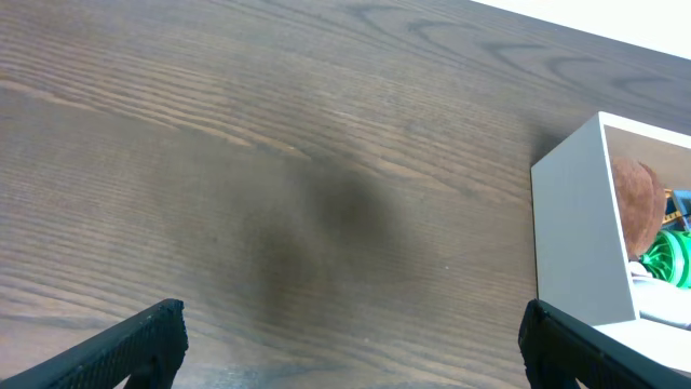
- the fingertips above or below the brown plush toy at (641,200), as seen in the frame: Below.
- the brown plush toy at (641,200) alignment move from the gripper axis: Right 25.2 centimeters, then down 6.3 centimeters.
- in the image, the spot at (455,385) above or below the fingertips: Below.
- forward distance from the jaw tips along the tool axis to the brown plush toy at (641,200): 19.5 centimeters.
